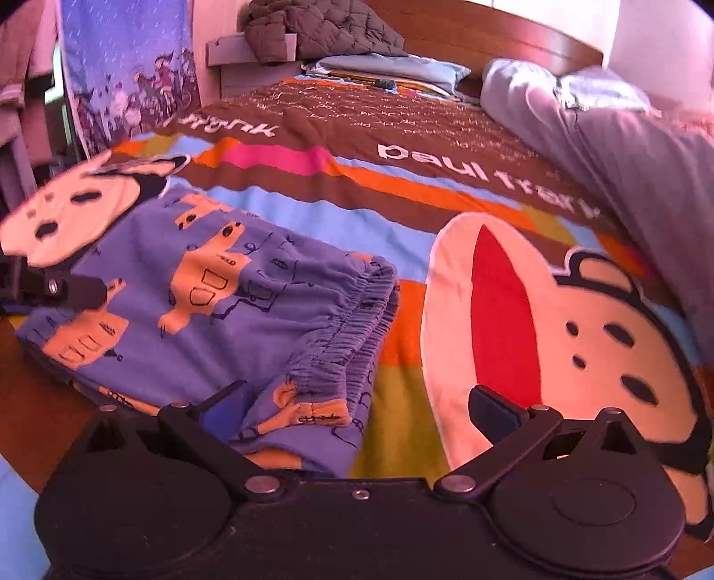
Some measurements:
What's the camera depth reading for the bed at column 446, row 214? Reply in plain English. Answer: From the viewpoint of this photo, the bed at column 446, row 214 is 35.1 centimetres away.
Say how far the wooden headboard at column 482, row 31 is from the bed at column 446, row 214. Reply in plain English. Answer: The bed at column 446, row 214 lies at a distance from the wooden headboard at column 482, row 31 of about 166.8 centimetres.
How far does the pants at column 214, row 285 lie from the point of view of this shot? Reply in plain English. Answer: By my estimate, the pants at column 214, row 285 are 19.9 centimetres from the camera.
How much distance separates the camera from the wooden headboard at column 482, row 31? Reply in plain English. Answer: The scene depth at the wooden headboard at column 482, row 31 is 120.4 centimetres.
Depth to the bright cartoon-monkey bedspread at column 338, row 188, please. Reply in plain English. Answer: From the viewpoint of this photo, the bright cartoon-monkey bedspread at column 338, row 188 is 35.8 centimetres away.
